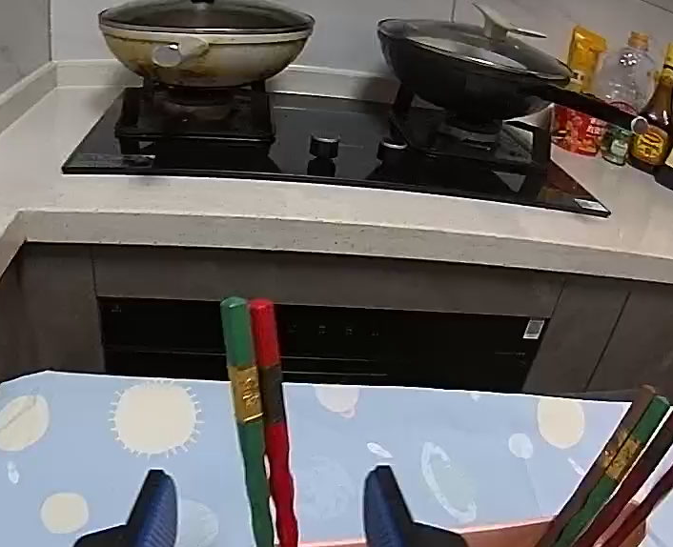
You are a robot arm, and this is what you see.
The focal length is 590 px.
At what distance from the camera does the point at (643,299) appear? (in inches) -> Approximately 30.5 in.
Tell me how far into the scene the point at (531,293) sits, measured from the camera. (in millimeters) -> Approximately 739 mm.
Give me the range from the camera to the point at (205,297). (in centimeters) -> Approximately 67.6 cm.
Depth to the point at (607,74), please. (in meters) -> Approximately 1.150 m.
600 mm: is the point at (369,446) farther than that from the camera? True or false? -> False.
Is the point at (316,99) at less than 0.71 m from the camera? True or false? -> False.
